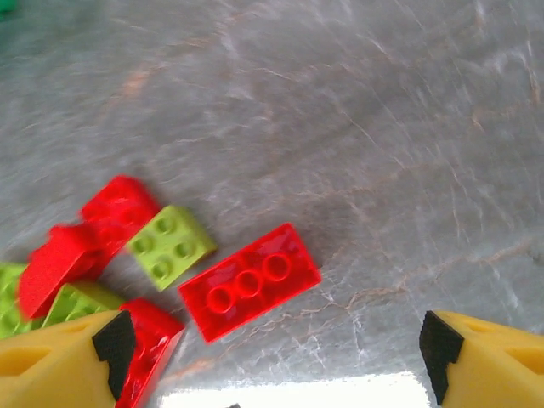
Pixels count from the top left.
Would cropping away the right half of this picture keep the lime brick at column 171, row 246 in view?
yes
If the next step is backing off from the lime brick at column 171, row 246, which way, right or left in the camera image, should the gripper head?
right
